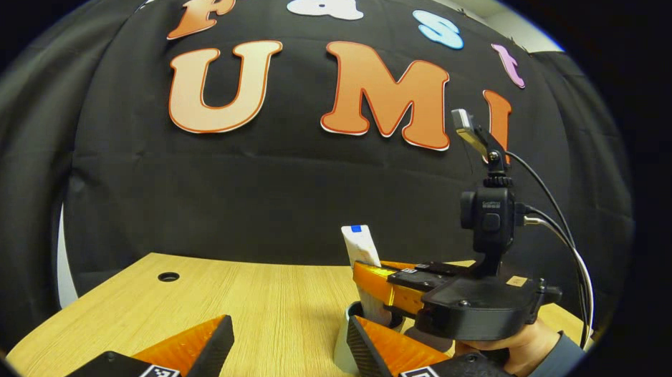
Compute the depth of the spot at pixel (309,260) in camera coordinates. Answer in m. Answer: 0.603 metres
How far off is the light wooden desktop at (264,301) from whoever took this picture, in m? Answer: 0.396 metres
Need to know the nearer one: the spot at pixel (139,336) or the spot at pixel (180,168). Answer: the spot at pixel (139,336)
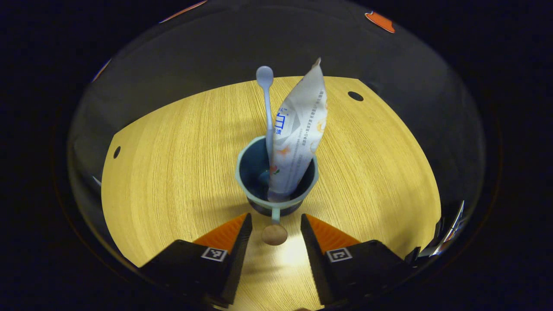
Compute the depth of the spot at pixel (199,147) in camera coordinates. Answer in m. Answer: 0.265 metres
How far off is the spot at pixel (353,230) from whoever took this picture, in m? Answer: 0.179 metres
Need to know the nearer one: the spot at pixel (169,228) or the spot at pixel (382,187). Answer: the spot at pixel (169,228)
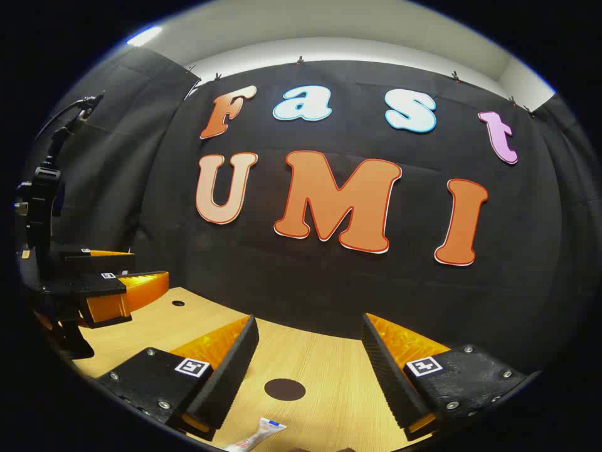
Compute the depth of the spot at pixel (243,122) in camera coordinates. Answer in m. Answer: 0.712 metres
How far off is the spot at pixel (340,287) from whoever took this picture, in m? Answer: 0.581 metres
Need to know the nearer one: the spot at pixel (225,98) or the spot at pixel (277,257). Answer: the spot at pixel (277,257)
